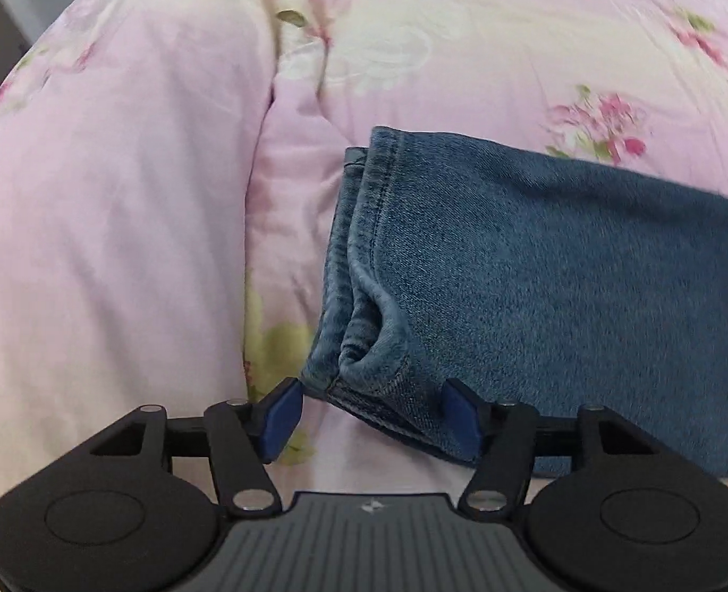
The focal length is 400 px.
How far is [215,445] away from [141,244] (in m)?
0.11

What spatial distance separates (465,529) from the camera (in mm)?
54

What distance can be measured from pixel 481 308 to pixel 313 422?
103 mm

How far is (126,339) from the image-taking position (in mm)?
137

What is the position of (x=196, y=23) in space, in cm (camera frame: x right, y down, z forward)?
(-13.0, -20.8, 23.1)

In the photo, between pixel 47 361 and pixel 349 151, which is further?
pixel 349 151

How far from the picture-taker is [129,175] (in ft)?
0.53

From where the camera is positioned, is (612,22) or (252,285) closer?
(252,285)

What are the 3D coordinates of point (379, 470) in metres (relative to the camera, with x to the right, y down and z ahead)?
(0.007, 0.087, 0.185)

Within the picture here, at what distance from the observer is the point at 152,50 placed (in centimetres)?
19.7

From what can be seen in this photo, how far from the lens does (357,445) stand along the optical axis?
191 mm

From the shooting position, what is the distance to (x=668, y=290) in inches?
7.51

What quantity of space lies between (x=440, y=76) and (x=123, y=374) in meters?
0.29

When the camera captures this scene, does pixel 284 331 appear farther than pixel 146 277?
Yes

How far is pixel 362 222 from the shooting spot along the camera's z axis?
0.649ft

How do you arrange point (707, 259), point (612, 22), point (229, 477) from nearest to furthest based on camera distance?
point (229, 477) → point (707, 259) → point (612, 22)

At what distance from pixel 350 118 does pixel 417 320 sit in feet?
0.53

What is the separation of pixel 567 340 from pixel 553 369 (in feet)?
0.06

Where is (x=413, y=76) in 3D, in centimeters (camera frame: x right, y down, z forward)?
(3.7, -16.9, 27.2)

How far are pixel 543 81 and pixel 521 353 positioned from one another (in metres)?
0.23

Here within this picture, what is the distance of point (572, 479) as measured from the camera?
61 millimetres

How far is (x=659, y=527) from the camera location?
43mm

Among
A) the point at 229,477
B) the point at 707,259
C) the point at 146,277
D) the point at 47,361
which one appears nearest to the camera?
the point at 229,477
